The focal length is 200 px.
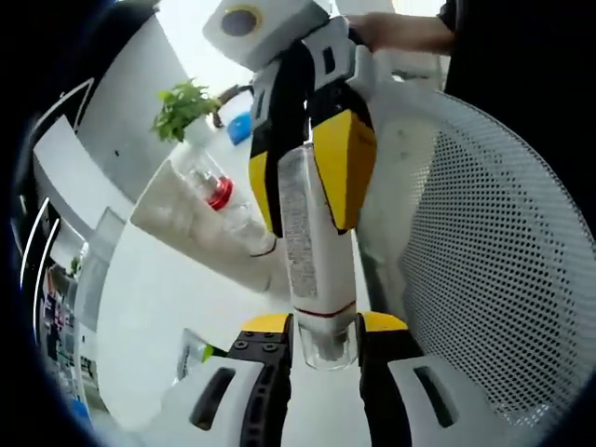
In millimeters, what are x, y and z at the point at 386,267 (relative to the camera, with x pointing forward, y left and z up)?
(212, -78, -44)

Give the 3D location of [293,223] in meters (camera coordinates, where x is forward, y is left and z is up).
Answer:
(0.088, 0.011, 0.002)

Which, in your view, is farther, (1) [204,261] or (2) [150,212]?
(1) [204,261]

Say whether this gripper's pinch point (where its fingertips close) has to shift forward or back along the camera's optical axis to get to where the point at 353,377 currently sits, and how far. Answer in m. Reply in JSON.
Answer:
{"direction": "forward", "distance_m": 0.028}

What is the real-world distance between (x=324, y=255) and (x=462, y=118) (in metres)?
0.143

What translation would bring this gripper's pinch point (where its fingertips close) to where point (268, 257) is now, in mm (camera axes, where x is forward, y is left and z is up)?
(50, 42, 24)

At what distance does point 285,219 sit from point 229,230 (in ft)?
0.249

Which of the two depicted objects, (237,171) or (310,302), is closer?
(310,302)

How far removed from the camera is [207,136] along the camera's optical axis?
76.4cm

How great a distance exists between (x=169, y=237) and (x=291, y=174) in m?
0.093

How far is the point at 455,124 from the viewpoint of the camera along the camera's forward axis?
0.363ft

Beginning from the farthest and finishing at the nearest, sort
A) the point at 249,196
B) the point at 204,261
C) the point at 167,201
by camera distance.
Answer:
the point at 249,196
the point at 204,261
the point at 167,201

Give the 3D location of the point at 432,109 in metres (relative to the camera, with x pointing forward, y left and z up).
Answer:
(0.130, -0.102, 0.106)

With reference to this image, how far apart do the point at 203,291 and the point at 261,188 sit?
0.256 m

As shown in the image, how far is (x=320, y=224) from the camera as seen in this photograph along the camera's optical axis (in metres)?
0.081

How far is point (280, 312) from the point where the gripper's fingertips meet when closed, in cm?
11.0

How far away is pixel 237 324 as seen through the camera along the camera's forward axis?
0.725 ft

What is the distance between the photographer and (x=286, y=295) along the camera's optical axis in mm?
226

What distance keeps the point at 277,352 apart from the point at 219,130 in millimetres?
980

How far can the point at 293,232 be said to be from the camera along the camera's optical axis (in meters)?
0.089

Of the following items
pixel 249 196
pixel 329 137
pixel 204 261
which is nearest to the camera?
pixel 329 137

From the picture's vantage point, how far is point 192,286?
282 millimetres

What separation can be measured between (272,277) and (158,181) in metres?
0.145

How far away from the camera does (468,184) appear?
11.7 cm

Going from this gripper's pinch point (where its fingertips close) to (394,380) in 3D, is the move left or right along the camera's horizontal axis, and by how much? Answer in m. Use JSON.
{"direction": "right", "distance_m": 0.029}

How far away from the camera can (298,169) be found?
8.3 cm
